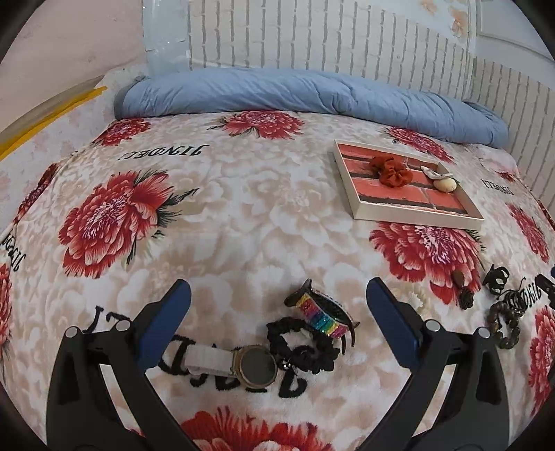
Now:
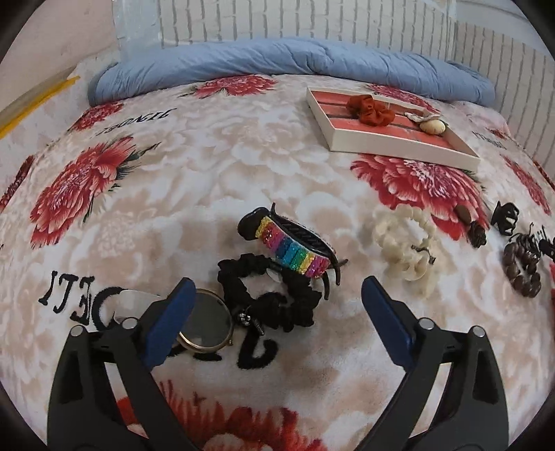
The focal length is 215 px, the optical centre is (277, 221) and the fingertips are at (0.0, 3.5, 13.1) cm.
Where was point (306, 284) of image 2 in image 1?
[330, 343]
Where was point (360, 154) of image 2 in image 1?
[378, 222]
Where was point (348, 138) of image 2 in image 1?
[370, 210]
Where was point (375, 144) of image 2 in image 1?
[392, 215]
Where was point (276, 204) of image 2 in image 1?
[312, 280]
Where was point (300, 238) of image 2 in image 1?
[328, 310]
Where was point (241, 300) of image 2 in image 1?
[284, 352]
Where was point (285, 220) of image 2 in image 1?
[318, 295]
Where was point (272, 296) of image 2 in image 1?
[305, 349]
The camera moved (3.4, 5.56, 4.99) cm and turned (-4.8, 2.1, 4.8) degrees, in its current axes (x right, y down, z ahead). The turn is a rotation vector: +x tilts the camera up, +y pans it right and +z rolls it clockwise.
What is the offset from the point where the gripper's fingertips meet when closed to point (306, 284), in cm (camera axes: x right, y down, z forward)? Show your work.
Same point in image 1: (330, 343)
Lens distortion: too large to triangulate
Depth: about 14.3 cm
Right of the camera: about 2.0 cm
Down from the camera: about 4.4 cm
From the fingertips = (right, down, depth) - fingertips = (2.0, 4.4, 14.3) - (0.0, 3.5, 13.1) = (2.0, 0.9, 1.2) cm
If I closed now, would that point be between the fingertips? maybe
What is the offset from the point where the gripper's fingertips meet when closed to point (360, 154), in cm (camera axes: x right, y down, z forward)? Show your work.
Same point in image 1: (378, 222)
Lens distortion: too large to triangulate
Depth: about 27.6 cm
Right of the camera: about 11.7 cm
Down from the camera: about -9.4 cm
From the fingertips = (right, down, depth) - fingertips = (11.7, -9.4, 27.6) - (0.0, 3.5, 13.1) = (11.7, -12.9, 14.5) cm
If I closed now, would that point be between the fingertips? no
